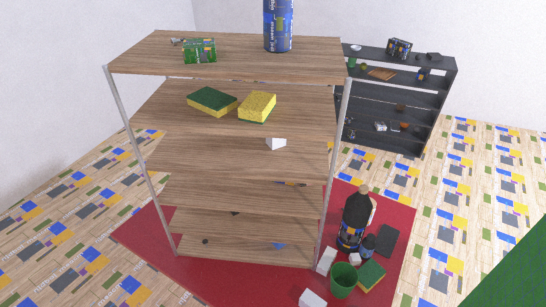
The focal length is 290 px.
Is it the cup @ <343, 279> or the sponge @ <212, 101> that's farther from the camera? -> the cup
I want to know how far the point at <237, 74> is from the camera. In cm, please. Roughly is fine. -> 58cm
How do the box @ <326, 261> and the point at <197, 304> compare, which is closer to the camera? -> the box @ <326, 261>
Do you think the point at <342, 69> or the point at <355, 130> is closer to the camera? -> the point at <342, 69>
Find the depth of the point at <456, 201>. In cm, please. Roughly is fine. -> 214cm
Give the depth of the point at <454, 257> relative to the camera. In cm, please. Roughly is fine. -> 178cm
